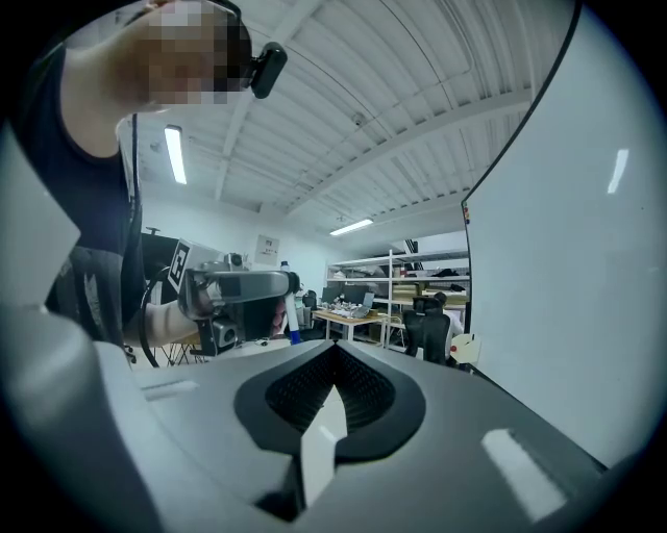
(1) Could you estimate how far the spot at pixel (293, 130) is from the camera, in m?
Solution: 1.414 m.
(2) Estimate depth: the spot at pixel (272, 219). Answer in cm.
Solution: 307.9 cm.
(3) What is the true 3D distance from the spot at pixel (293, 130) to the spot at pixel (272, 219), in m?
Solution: 1.943 m.
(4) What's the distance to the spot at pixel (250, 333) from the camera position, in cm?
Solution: 17.3 cm.
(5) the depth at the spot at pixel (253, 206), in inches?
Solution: 118.9 in.
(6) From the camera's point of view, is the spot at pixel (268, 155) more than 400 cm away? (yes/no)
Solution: No.
